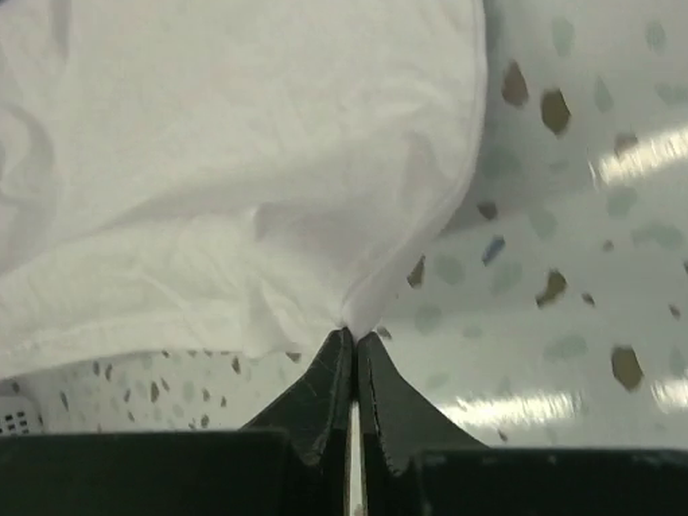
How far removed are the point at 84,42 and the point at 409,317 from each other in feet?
1.159

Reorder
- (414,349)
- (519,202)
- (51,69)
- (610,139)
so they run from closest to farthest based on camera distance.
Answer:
(610,139)
(519,202)
(414,349)
(51,69)

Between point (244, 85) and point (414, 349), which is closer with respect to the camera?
point (414, 349)

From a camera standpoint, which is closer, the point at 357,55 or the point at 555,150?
the point at 555,150

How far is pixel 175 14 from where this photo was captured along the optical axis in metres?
0.372

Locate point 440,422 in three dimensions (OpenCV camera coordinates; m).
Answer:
(0.016, 0.027, 0.084)

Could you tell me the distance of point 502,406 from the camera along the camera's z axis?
267 millimetres

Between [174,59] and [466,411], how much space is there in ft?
0.987

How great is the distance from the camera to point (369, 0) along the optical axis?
0.279 m

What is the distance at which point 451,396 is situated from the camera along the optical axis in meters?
0.284

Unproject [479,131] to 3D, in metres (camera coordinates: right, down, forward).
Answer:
(0.064, -0.059, 0.249)

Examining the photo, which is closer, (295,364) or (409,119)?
(409,119)

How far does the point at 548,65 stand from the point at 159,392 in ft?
1.273

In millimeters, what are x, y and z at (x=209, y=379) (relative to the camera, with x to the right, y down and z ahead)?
(-104, 94, 411)

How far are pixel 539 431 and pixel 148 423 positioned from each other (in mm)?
351

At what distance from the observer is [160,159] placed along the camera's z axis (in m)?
0.378

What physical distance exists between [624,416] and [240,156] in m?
0.255

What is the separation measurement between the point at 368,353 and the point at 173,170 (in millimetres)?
288

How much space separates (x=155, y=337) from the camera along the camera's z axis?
0.349 m

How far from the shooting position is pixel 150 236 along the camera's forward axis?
32.8 cm

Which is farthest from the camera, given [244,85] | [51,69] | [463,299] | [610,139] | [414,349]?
[51,69]

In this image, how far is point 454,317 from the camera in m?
0.279

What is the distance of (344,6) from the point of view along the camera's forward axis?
0.944 ft
